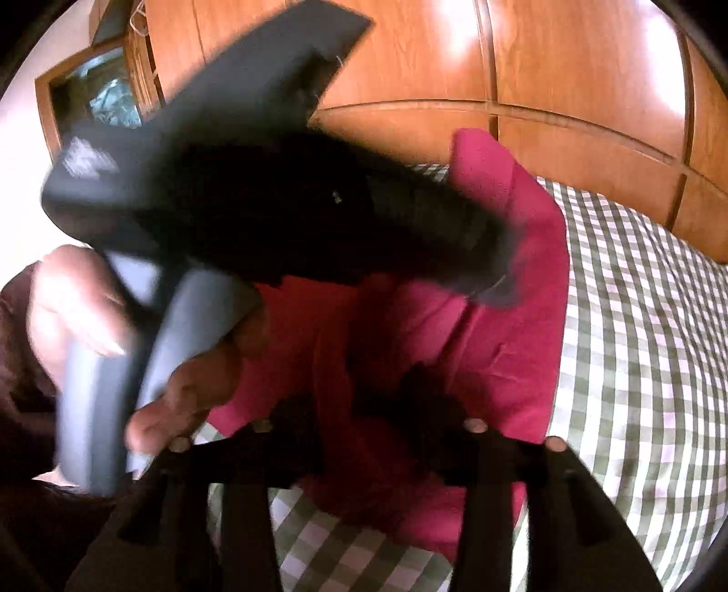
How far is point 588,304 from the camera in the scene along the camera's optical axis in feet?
0.682

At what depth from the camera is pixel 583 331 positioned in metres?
0.191

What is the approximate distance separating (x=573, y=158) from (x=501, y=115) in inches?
5.95

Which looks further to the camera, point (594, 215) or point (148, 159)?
point (594, 215)

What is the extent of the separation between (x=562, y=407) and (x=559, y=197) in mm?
360

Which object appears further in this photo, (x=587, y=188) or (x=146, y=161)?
(x=587, y=188)

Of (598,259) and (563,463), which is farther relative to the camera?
(598,259)

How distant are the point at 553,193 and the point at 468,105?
0.217 meters

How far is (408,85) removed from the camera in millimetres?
402

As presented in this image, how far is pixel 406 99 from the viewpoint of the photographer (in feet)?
1.394

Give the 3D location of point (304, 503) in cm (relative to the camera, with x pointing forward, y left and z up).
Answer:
(14.0, 3.5, -12.2)

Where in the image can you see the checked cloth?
(646, 342)

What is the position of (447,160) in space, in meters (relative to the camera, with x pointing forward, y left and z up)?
(0.482, -0.170, 0.291)

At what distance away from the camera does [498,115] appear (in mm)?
364

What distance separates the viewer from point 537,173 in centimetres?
39.7

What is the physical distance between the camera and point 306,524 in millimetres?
130

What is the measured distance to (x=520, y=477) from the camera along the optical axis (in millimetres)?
68

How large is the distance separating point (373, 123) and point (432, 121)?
130 mm
